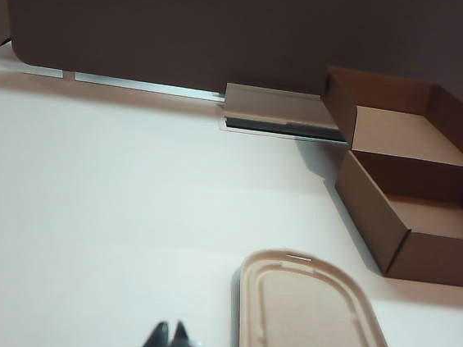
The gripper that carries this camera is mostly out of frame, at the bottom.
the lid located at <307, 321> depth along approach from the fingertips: 6.6 inches.
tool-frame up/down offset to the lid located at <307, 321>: Down by 7.3 inches.
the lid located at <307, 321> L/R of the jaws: Right.
